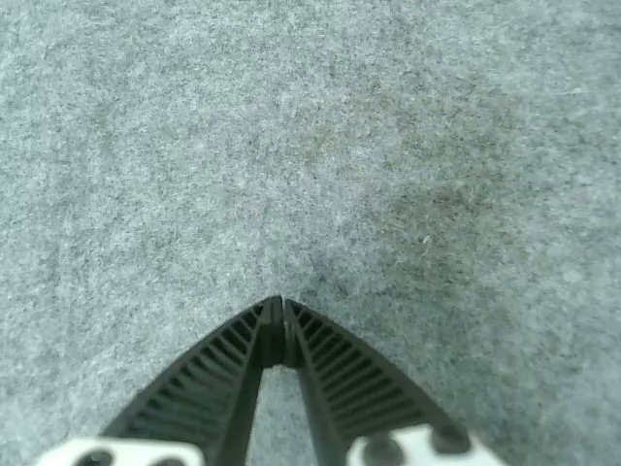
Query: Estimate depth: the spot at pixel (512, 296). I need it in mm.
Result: 154mm
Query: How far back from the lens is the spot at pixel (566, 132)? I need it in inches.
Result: 6.7in
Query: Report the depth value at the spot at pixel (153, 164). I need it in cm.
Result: 17.8cm
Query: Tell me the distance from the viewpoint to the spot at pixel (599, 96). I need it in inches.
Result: 6.8in
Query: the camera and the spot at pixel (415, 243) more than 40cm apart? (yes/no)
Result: no
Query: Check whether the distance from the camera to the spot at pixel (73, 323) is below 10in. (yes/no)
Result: yes
